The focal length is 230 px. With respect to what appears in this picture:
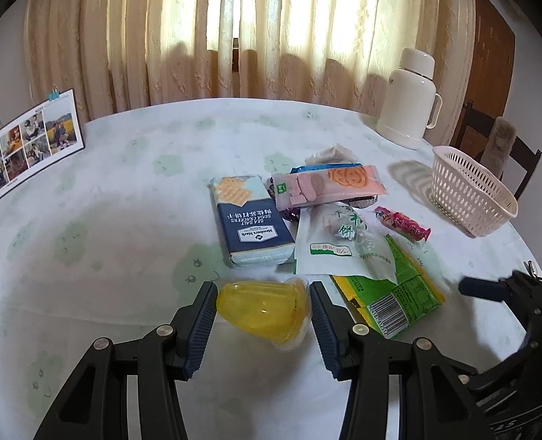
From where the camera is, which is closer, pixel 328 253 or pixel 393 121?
pixel 328 253

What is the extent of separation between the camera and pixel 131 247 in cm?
17.2

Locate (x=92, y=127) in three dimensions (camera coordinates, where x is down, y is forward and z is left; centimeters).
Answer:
(-22.6, 37.4, 42.0)

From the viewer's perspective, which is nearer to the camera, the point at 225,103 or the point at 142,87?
the point at 225,103

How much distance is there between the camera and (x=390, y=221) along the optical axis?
21.8 centimetres

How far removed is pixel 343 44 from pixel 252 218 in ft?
3.35

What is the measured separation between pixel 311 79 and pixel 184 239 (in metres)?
0.90

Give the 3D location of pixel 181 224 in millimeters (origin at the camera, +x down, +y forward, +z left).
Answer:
(4, 198, 84)

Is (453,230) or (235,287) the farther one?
(453,230)

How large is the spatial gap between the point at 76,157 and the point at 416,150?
743 mm

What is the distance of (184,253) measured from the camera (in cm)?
17.3

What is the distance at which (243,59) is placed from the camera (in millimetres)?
733

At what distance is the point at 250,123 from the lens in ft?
1.33

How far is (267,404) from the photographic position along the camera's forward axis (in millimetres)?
98

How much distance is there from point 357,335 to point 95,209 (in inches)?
10.85

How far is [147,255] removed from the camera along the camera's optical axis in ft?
0.55

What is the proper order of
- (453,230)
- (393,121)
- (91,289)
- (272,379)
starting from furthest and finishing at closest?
1. (393,121)
2. (453,230)
3. (91,289)
4. (272,379)

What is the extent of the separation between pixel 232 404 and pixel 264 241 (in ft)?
0.39

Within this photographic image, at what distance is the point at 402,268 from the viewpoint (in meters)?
0.16

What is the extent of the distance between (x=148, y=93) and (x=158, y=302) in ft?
2.93

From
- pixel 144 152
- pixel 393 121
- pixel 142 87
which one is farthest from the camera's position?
pixel 142 87

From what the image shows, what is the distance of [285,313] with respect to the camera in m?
0.10

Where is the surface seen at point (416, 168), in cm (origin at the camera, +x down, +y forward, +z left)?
(-10.1, 35.8, -27.9)
